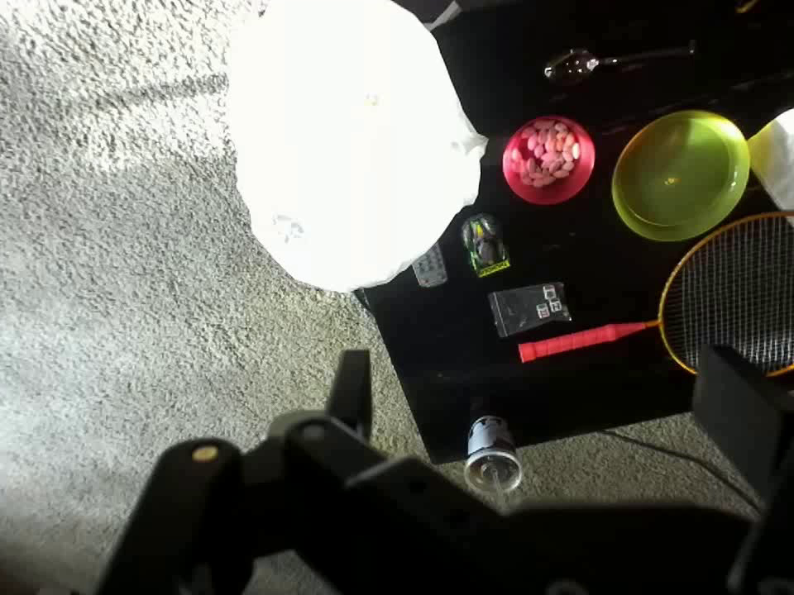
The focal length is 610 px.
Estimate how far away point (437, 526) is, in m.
0.08
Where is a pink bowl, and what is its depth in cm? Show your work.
Location: (554, 192)
Opposite edges: (520, 196), (577, 124)
Apparent size = √((577 − 520)² + (196 − 124)²) = 92 px
Physical size ≈ 12.1 cm
Depth = focal length × physical size ÷ apparent size = 610 × 12.1 ÷ 92 = 80.2 cm
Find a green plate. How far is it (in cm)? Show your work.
Location: (679, 178)
Opposite edges: (638, 132), (724, 218)
Apparent size = √((724 − 638)² + (218 − 132)²) = 122 px
Physical size ≈ 17.2 cm
Depth = focal length × physical size ÷ apparent size = 610 × 17.2 ÷ 122 = 86.0 cm
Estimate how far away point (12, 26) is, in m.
1.20
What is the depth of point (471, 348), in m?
1.00
